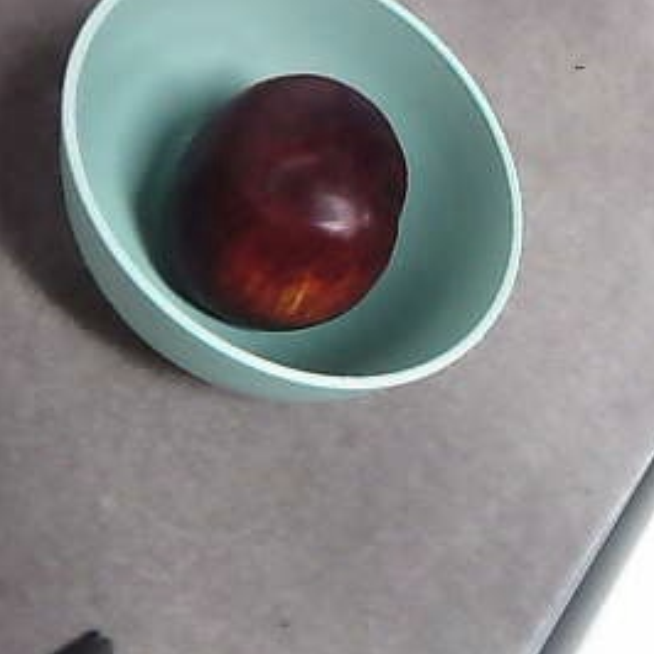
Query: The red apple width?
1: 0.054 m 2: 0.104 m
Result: 1
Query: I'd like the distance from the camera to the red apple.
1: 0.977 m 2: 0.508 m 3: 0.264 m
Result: 3
